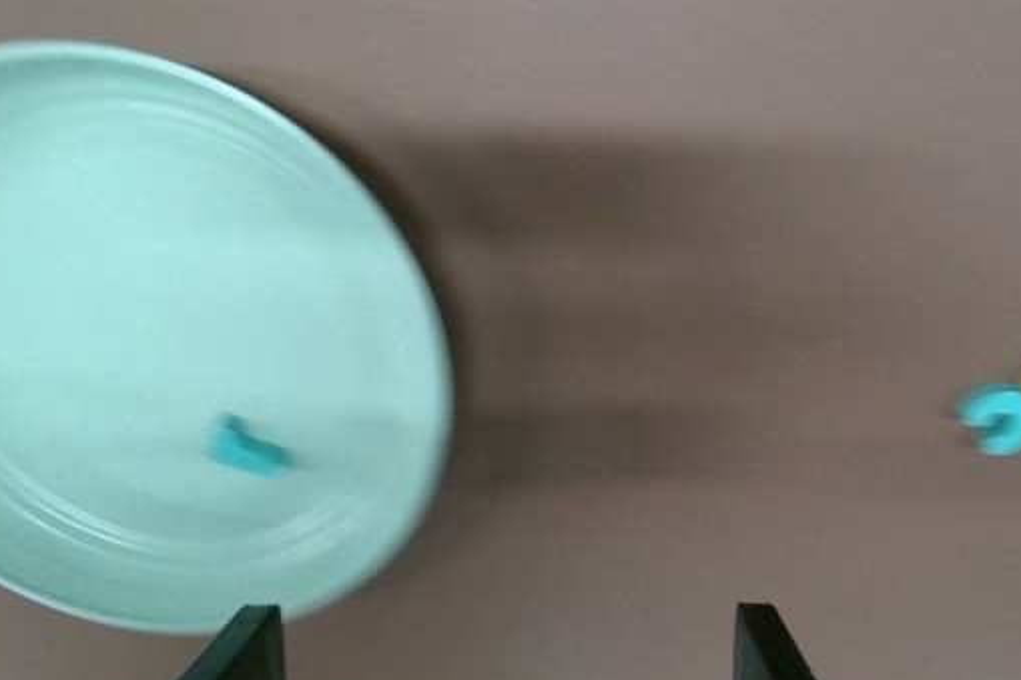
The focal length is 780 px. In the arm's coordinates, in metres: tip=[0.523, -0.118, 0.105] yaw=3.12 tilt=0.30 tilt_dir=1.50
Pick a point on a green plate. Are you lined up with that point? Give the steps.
Green plate: at (149, 263)
Going straight down, the gripper lands at: (534, 382)
Gap right in the picture ≈ -0.125 m
Gap up in the picture ≈ 0.045 m
Picture right, in the arm's axes = (cos(yaw), sin(yaw)) = (cos(3.12), sin(3.12)) = (-1.000, 0.022)
Picture up, in the arm's axes = (-sin(yaw), cos(yaw)) = (-0.022, -1.000)
Move = gap right × picture right + gap up × picture up = -0.125 × (-1.000, 0.022) + 0.045 × (-0.022, -1.000) = (0.124, -0.048) m
Goal = tip + move = (0.523, -0.118) + (0.124, -0.048) = (0.647, -0.166) m
Distance to move = √(0.124² + (-0.048)²) = 0.133 m
Lined up (within 0.02 m)? 0.133 ≥ 0.02, so no
